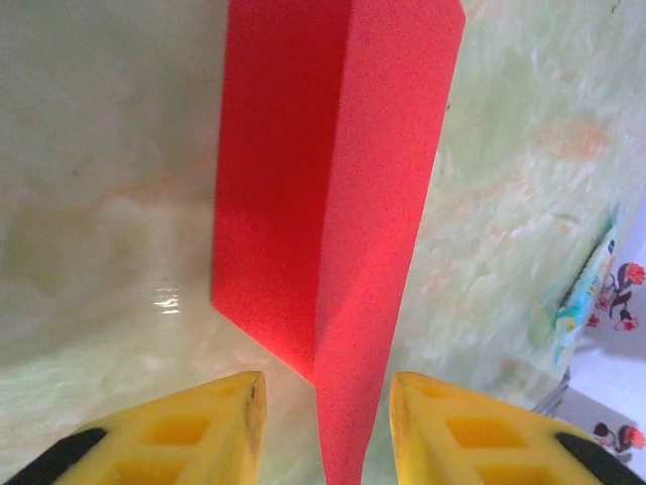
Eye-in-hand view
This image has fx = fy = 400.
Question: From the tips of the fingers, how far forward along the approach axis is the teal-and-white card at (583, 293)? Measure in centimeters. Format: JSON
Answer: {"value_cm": 26.6}

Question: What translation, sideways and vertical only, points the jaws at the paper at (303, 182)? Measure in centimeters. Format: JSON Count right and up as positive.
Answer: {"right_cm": -0.6, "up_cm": 4.0}

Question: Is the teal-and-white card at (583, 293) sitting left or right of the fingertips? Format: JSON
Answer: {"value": "right"}

